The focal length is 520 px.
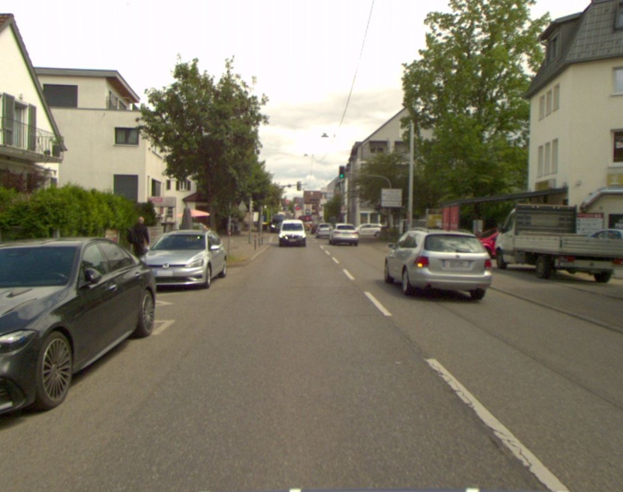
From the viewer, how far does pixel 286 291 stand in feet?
43.2

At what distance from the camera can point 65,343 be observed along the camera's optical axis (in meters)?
4.68

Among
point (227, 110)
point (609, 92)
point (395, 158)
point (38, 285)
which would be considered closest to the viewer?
point (38, 285)

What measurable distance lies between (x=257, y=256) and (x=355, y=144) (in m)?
53.3

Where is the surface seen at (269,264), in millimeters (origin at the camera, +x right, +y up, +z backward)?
(-1767, -732, -21008)

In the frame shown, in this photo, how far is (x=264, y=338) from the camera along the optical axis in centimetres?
768

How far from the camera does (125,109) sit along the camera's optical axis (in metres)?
36.0

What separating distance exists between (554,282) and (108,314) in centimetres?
1357

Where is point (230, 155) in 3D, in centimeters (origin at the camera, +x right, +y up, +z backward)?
(-295, 326, -1857)

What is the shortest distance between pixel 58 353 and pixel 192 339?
3.09m

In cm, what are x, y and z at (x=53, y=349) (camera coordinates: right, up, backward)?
(-234, -93, -470)

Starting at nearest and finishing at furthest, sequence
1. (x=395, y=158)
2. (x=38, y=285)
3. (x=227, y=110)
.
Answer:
(x=38, y=285) < (x=227, y=110) < (x=395, y=158)

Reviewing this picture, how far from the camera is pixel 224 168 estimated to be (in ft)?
61.5

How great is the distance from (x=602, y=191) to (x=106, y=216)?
20.9 meters

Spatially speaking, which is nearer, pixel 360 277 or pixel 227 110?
pixel 360 277

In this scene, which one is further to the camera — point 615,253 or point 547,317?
point 615,253

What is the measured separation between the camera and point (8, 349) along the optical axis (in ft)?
13.4

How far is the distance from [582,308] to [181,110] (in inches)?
512

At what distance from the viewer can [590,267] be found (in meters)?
14.8

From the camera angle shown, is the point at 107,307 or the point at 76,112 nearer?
the point at 107,307

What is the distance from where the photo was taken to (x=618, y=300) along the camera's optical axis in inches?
480

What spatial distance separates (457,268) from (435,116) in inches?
1338

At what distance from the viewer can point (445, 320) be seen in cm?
934
